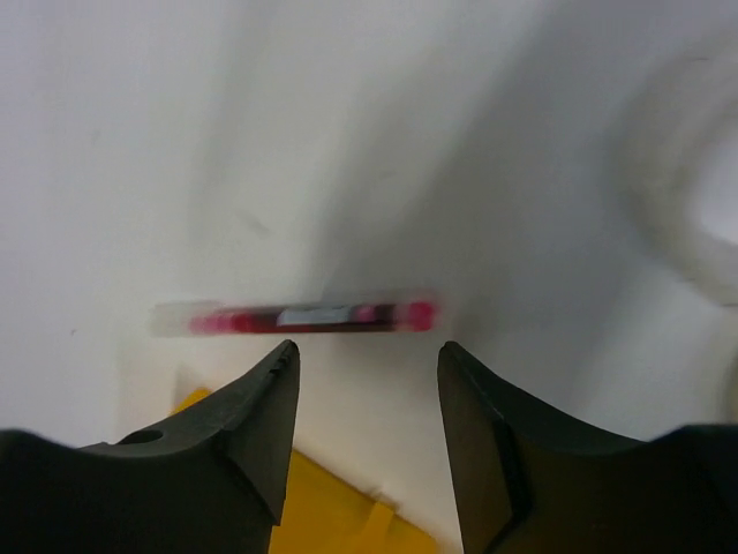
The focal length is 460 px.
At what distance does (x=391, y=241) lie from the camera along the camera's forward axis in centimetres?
14.3

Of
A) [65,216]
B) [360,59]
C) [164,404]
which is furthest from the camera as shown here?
[164,404]

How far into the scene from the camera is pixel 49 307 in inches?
10.53

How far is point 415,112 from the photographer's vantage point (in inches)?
4.69

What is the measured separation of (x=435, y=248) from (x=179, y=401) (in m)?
0.193

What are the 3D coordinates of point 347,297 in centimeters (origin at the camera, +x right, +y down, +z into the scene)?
(-1.0, 0.6, 16.3)

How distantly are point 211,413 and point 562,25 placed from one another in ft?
0.354

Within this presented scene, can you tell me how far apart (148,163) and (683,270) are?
0.177 meters

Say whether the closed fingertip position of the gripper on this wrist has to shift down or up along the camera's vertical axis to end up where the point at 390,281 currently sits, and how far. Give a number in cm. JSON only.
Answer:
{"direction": "up", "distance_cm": 2.3}

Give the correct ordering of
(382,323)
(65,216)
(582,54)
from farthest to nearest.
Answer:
(65,216) > (382,323) > (582,54)

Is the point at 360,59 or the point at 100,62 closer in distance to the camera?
the point at 360,59

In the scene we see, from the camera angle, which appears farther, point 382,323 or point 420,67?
point 382,323

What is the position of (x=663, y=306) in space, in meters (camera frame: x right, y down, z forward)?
(0.076, 0.007, 0.118)

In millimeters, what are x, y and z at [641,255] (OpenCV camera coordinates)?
(68, -6, 114)

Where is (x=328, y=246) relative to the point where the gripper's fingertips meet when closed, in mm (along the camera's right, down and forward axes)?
(-14, -35, 6)

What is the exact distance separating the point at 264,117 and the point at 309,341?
87 mm

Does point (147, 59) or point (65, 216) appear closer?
point (147, 59)

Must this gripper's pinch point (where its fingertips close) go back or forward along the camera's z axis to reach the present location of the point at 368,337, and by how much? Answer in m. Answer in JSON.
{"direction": "forward", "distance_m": 0.020}

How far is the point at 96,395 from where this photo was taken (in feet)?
1.005

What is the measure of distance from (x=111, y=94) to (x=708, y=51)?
0.177m

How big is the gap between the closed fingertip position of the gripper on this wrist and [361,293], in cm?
2.2

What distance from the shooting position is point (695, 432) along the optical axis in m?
0.035

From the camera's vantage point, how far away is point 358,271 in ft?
0.508

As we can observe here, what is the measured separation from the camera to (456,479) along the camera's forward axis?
11.6 centimetres

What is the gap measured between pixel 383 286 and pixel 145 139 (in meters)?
0.102

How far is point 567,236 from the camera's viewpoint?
0.119 meters

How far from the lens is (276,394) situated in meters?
0.107
